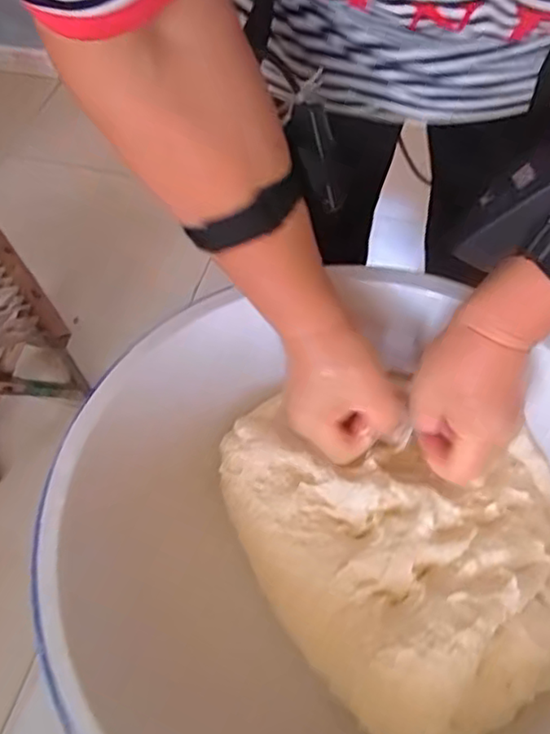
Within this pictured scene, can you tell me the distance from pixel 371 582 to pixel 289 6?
1.366 ft

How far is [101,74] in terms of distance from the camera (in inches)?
11.98

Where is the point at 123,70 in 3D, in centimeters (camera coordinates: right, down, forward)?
(-7.6, -14.8, 30.7)

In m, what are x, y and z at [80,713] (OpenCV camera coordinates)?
(-0.105, 0.186, 0.325)

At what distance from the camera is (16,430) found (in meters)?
1.05

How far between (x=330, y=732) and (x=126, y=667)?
145mm

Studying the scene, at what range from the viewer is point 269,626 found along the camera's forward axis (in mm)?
441

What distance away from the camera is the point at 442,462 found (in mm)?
440

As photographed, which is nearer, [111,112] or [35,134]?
[111,112]

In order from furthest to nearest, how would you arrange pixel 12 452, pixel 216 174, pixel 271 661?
pixel 12 452 > pixel 271 661 > pixel 216 174

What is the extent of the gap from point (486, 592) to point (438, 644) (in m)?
0.05

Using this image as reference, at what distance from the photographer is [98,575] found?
0.38 m

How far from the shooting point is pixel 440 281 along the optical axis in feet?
1.66

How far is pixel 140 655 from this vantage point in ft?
1.24

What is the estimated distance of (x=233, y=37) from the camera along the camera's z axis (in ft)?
1.08

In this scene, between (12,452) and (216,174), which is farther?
(12,452)

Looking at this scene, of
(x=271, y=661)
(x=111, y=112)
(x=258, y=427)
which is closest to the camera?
(x=111, y=112)

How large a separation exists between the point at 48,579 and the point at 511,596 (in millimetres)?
292

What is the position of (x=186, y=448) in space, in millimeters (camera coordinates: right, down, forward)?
(-68, 63, 467)

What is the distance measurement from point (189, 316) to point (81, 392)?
68.5cm

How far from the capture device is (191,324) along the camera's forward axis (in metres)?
0.47

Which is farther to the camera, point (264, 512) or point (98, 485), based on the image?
point (264, 512)

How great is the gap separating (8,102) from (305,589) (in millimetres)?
1543
